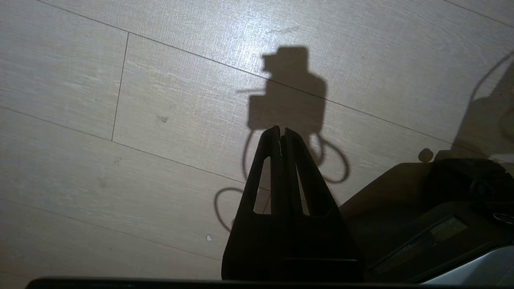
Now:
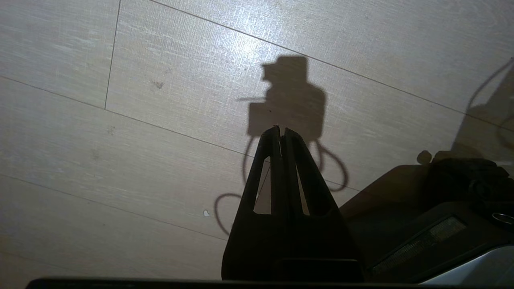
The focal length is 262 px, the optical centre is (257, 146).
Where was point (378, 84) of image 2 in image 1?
[374, 118]
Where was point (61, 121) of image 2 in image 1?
[70, 151]
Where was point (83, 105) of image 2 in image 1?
[91, 137]
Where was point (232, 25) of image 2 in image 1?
[234, 64]
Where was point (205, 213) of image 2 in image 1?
[208, 238]
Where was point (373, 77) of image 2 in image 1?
[369, 112]
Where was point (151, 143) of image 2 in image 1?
[156, 173]
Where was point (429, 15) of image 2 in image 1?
[423, 55]
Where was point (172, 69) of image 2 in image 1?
[176, 105]
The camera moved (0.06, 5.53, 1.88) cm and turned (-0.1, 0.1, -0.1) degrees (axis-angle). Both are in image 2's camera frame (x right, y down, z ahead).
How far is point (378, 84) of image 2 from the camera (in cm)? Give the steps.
Same point in image 1: (374, 118)
Lens distortion: small
Without the rotation = (374, 118) rotated by (0.1, -0.1, 0.1) degrees = (374, 118)
Parallax in y = 118 - 84 = 34 px
Pixels from centre = 118 - 146 = -28 px
Depth = (focal length * move down - pixels from centre * move ahead) / parallax = (262 * 5.53 - (-28) * 1.88) / 34 = (1448.86 - (-52.64)) / 34 = 1501.5 / 34 = 44.2 cm
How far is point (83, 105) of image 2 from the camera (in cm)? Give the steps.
Same point in image 1: (91, 137)
Lens distortion: small
Without the rotation = (91, 137) rotated by (0.1, -0.1, 0.1) degrees = (90, 136)
Parallax in y = 136 - 105 = 31 px
Pixels from centre = 136 - 146 = -10 px
Depth = (focal length * move down - pixels from centre * move ahead) / parallax = (262 * 5.53 - (-10) * 1.88) / 31 = (1448.86 - (-18.8)) / 31 = 1467.66 / 31 = 47.3 cm
